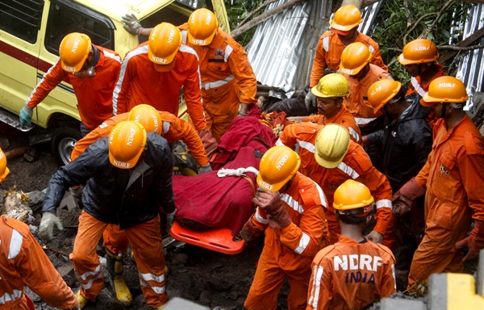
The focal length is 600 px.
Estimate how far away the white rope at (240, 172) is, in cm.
523.8
